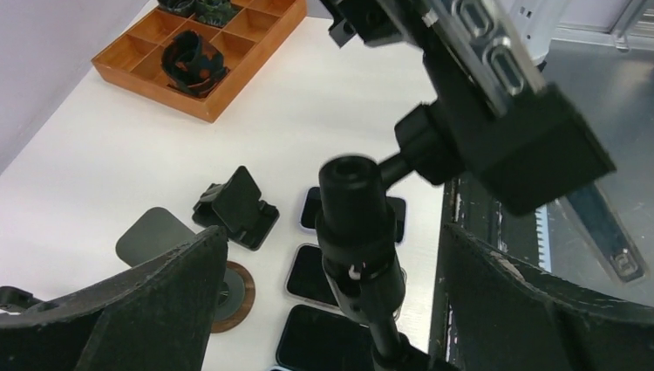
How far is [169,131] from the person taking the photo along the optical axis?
0.65m

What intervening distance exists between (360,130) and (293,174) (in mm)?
138

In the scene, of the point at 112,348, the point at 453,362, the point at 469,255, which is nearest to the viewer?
the point at 112,348

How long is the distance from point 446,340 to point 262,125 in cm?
43.7

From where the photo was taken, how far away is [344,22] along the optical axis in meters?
0.17

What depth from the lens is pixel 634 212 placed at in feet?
1.72

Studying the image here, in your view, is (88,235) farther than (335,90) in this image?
No

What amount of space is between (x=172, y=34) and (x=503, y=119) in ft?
2.54

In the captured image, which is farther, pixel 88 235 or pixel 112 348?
pixel 88 235

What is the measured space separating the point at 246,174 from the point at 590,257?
1.552 feet

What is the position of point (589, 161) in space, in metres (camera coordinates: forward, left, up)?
(0.078, -0.056, 0.005)

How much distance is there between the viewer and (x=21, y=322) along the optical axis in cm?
6.0

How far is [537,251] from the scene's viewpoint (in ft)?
1.64

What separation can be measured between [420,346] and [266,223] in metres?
0.26

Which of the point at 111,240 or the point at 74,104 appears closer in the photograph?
the point at 111,240

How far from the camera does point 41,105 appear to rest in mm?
679

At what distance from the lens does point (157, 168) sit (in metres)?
0.61

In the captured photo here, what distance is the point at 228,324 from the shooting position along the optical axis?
0.47 meters

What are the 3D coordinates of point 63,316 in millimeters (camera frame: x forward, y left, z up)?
(67, 46, -23)

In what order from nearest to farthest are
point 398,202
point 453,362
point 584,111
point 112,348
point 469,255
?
point 112,348 → point 469,255 → point 453,362 → point 398,202 → point 584,111

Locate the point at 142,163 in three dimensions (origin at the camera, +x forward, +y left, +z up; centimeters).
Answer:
(61.9, 30.0, 3.6)

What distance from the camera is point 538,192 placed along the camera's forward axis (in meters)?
0.08

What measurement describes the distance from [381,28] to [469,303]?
115 mm
